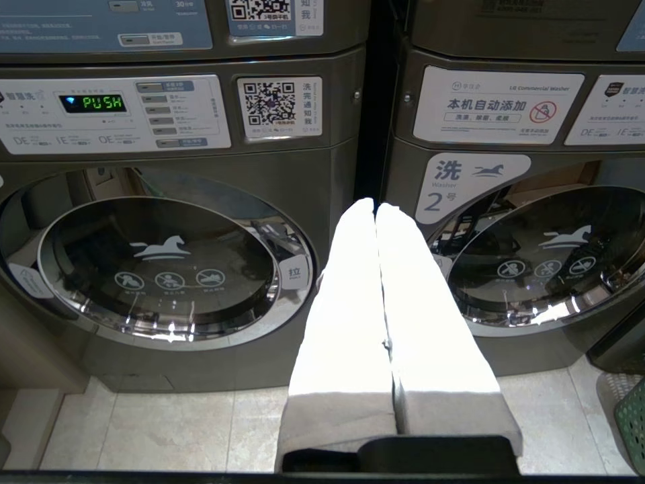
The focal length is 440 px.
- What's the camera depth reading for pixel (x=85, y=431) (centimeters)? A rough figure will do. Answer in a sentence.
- The camera is 122 centimeters from pixel (x=85, y=431).
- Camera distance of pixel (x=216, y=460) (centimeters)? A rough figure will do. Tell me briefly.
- Close to 117 centimeters.
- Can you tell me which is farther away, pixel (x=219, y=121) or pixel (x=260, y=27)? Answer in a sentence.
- Pixel (x=219, y=121) is deeper.
